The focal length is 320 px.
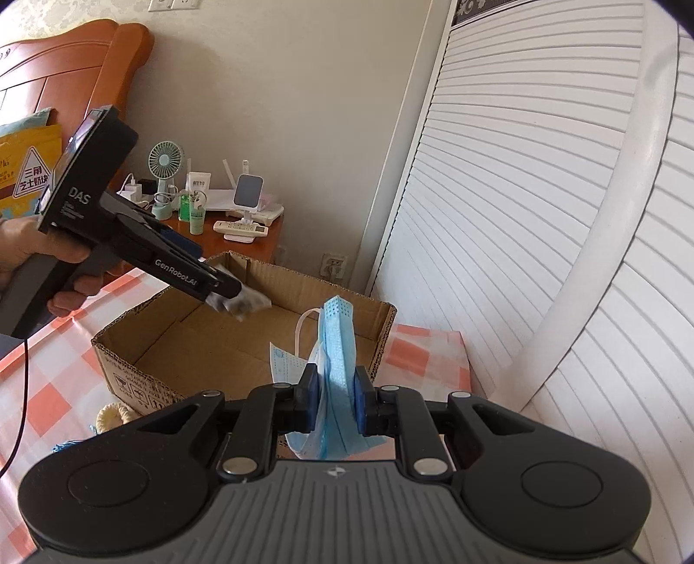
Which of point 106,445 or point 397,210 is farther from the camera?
point 397,210

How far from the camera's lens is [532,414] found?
0.28 m

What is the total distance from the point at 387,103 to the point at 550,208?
2.283 ft

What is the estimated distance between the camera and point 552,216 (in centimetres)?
33.0

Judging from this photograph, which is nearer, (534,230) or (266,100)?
(534,230)

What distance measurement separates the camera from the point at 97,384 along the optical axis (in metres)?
0.29

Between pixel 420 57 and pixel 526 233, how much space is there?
0.71 meters

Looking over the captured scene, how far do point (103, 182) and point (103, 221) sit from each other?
0.96 inches

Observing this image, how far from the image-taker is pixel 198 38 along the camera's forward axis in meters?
0.67

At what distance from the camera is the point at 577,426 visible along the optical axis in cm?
21.3

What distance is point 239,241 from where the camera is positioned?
2.490 ft

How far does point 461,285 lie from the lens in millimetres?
543

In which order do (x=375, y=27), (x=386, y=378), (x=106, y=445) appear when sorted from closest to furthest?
(x=106, y=445) → (x=386, y=378) → (x=375, y=27)

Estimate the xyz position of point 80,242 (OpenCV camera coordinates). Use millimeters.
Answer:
(-159, -35, 154)

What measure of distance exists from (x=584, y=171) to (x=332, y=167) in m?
0.78

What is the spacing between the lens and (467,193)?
1.820ft

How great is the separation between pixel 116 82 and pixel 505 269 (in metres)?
1.02

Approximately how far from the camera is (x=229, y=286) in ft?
0.83

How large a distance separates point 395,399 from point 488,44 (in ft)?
2.40

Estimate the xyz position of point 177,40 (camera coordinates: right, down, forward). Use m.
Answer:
(-0.480, -0.777, 0.654)

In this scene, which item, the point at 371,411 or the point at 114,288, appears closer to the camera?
the point at 371,411

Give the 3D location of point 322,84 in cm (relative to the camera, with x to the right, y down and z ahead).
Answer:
(-4.1, -62.3, 79.7)

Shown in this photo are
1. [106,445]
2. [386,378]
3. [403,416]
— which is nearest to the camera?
[106,445]
